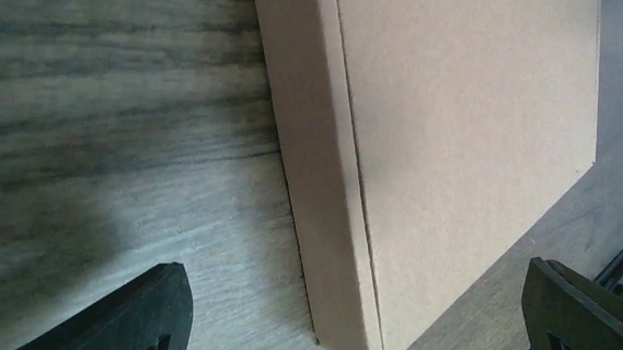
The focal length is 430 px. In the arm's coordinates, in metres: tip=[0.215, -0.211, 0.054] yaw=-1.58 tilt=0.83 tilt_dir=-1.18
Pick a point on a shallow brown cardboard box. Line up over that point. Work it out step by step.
Shallow brown cardboard box: at (431, 56)
Where the gripper would land: (242, 230)
Offset right in the image ≈ 0.048 m
Offset up in the image ≈ 0.051 m
Image right, in the arm's axes = (cos(yaw), sin(yaw)) = (cos(-1.58), sin(-1.58)) = (-0.009, -1.000)
Image up, in the arm's axes = (-sin(yaw), cos(yaw)) = (1.000, -0.009)
Move = offset right · image right + offset up · image up = 0.048 · (-0.009, -1.000) + 0.051 · (1.000, -0.009) = (0.051, -0.048) m
New position = tip + move = (0.215, -0.211) + (0.051, -0.048) = (0.266, -0.259) m
Length of the move = √(0.051² + (-0.048)²) = 0.070 m
Lined up to begin with (within 0.02 m)? 0.070 ≥ 0.02, so no
